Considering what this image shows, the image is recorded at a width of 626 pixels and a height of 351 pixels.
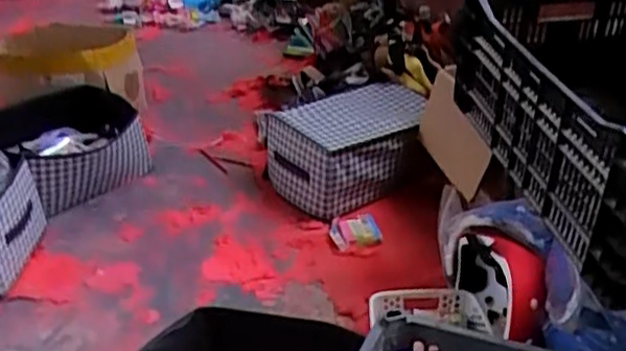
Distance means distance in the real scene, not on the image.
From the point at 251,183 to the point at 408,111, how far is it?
44.1cm

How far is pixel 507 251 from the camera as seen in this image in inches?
45.65

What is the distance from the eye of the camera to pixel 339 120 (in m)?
1.679

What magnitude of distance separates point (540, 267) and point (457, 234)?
0.630 ft

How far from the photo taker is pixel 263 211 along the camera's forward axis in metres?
1.698

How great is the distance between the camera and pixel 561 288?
1.022 m

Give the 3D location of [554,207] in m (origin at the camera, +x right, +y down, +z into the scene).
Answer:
(0.351, 0.046, 1.007)

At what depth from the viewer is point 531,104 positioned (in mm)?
1007

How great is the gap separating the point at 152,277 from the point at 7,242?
322 millimetres

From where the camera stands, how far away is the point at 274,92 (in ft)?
7.684

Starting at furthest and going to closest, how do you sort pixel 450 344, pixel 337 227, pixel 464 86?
pixel 337 227 → pixel 464 86 → pixel 450 344

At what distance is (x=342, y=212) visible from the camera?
1639mm

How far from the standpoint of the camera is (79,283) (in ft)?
4.852

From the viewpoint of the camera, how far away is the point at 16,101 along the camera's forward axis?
92.82 inches

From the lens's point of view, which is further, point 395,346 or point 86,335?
point 86,335

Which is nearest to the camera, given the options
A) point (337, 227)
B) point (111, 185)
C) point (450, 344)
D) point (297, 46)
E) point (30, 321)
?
point (450, 344)

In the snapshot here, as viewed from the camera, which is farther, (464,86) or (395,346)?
(464,86)

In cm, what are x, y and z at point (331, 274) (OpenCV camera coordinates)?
(4.1, 21.2, 149.1)

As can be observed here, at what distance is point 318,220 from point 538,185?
0.655m

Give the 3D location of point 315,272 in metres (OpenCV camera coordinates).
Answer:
(0.005, 0.211, 1.519)

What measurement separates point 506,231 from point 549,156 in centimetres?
22.7

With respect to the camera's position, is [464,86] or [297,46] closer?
[464,86]

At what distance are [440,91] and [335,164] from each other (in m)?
0.284
